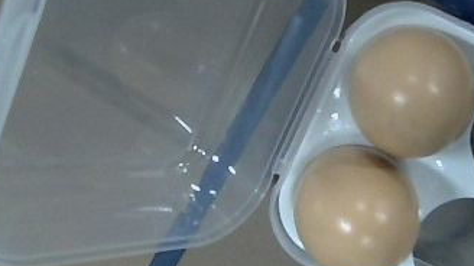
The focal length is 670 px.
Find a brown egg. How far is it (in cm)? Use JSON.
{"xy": [354, 204], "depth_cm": 21.5}
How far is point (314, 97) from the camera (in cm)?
23.5
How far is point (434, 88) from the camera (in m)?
0.205
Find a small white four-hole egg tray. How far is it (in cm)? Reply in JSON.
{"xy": [448, 175], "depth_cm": 23.8}
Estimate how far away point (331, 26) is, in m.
0.250
